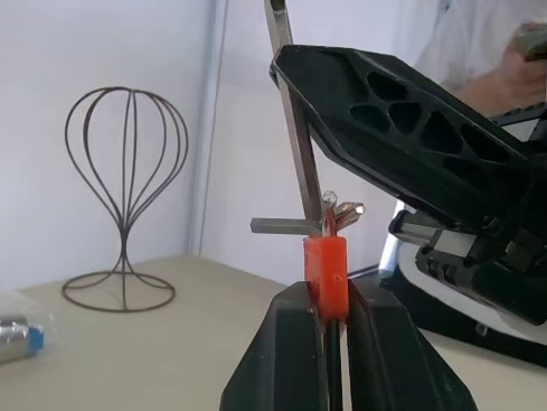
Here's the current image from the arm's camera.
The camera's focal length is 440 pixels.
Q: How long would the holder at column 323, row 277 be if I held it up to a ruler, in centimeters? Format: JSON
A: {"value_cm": 1.7}
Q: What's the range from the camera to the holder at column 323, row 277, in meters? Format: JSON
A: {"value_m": 0.091}
